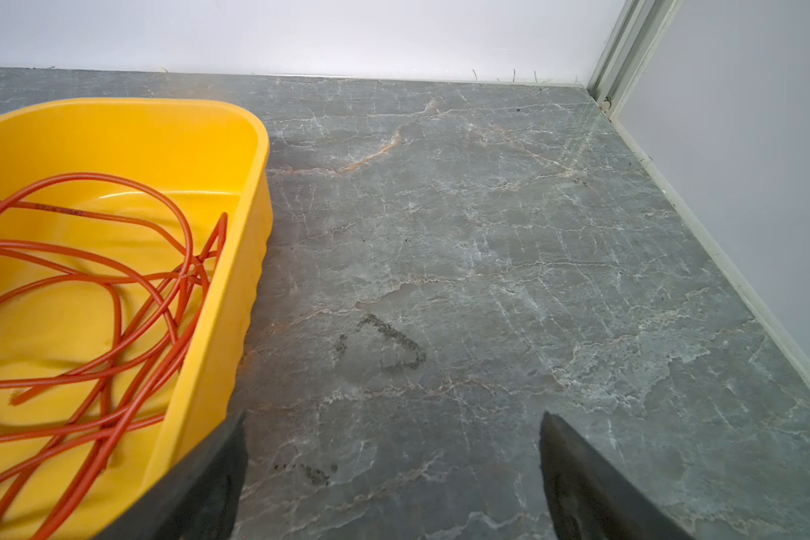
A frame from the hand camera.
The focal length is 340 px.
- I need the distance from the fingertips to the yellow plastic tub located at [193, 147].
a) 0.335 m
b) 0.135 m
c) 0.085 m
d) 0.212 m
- d) 0.212 m
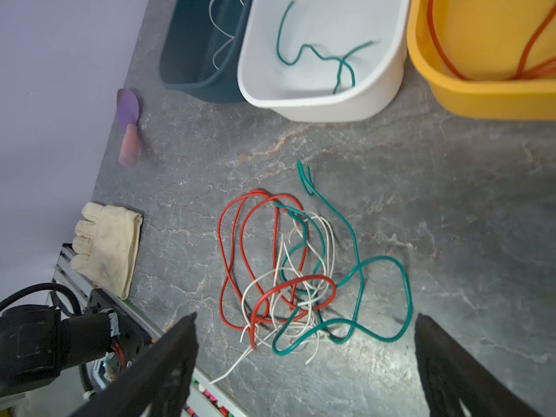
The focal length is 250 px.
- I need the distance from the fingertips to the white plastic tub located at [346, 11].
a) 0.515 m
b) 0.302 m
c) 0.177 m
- b) 0.302 m
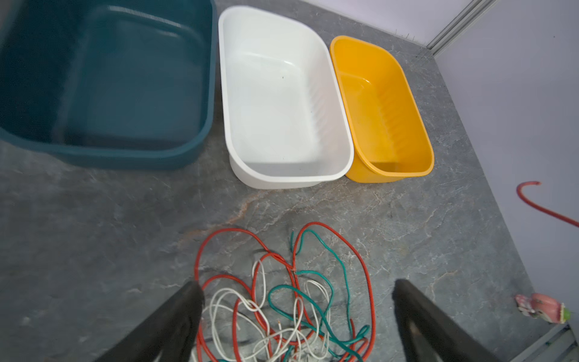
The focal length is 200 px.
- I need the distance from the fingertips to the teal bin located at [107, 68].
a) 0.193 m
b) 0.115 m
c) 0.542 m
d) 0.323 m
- d) 0.323 m
